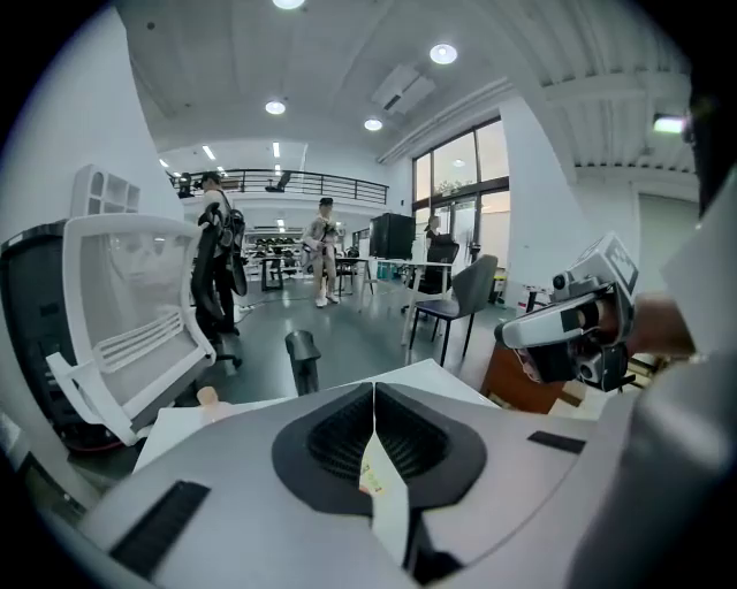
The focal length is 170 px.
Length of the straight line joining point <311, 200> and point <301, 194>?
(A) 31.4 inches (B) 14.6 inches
(B)
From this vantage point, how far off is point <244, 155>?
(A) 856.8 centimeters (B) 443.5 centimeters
(B)
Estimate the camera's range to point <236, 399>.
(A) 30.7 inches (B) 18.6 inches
(A)
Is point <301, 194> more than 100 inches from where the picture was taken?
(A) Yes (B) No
(A)
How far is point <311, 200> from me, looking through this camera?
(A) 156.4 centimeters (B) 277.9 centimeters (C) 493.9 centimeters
(C)
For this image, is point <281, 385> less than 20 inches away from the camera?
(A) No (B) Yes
(A)
